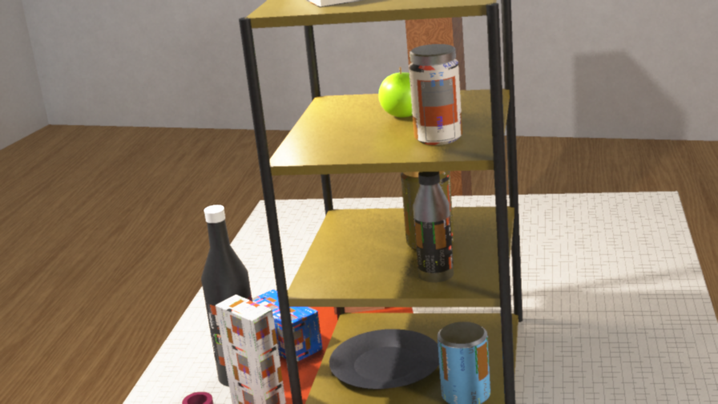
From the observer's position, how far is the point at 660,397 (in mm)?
1514

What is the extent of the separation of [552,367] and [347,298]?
396mm

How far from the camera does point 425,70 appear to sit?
1346 millimetres

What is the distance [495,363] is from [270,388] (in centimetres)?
36.4

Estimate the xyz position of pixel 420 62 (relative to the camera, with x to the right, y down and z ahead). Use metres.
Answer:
(0.082, -0.186, 1.349)

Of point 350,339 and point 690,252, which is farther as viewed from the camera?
point 690,252

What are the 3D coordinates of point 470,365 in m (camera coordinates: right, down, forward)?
(0.164, 0.240, 1.480)

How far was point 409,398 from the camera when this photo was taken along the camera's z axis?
1.548m

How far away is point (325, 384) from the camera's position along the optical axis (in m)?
1.608

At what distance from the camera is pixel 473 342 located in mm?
1472

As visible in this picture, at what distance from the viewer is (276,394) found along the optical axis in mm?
1549

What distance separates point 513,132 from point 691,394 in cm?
48.6

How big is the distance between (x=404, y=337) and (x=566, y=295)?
335 millimetres

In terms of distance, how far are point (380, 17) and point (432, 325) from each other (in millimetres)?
665

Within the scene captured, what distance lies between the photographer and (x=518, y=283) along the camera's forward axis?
173.1 centimetres

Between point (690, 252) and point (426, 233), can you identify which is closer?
point (426, 233)

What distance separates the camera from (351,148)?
4.625 ft

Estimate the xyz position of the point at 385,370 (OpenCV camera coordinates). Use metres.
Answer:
(0.042, 0.271, 1.621)

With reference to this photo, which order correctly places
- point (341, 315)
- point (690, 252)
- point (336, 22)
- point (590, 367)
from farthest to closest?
point (690, 252) → point (341, 315) → point (590, 367) → point (336, 22)

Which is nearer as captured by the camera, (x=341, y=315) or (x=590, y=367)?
(x=590, y=367)

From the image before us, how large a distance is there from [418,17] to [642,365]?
2.308 ft

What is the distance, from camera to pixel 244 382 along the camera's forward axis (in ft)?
5.102

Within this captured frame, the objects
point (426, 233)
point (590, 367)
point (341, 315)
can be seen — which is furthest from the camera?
point (341, 315)
